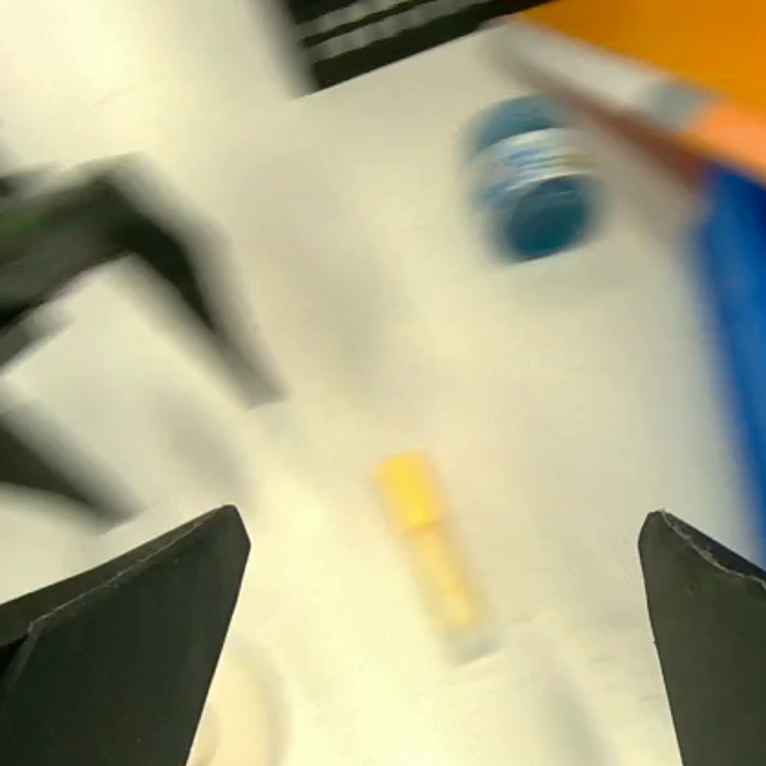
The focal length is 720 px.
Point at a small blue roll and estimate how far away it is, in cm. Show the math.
Pixel: (527, 174)
Endpoints: (500, 102), (557, 253)
Span in pixels = sqrt((557 - 500)^2 + (253 - 102)^2) = 161 px
Actual span: about 9.7 cm
Distance from the camera = focal length * actual span / span in pixels = 720 * 9.7 / 161 = 43.4 cm
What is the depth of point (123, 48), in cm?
55.4
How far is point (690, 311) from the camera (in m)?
0.417
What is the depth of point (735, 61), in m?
0.400
